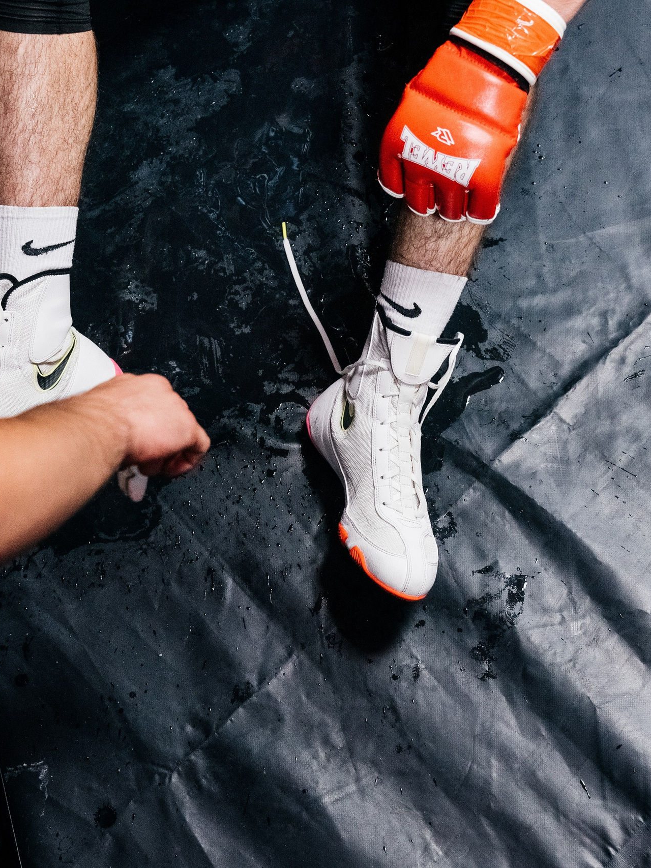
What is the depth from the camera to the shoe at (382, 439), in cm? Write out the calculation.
Edge pixels: (422, 333), (397, 596)
Real span across the line of sight ≈ 26.7 cm
Span in the image = √((422 − 397)² + (596 − 333)²) = 264 px
Focal length ≈ 1560 px
Depth = focal length × real span ÷ span in the image = 1560 × 26.7 ÷ 264 = 157.8 cm
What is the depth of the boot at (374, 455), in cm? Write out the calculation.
Edge pixels: (421, 333), (394, 595)
Real span across the line of sight ≈ 26.6 cm
Span in the image = √((421 − 394)² + (595 − 333)²) = 263 px
Depth = focal length × real span ÷ span in the image = 1560 × 26.6 ÷ 263 = 157.8 cm
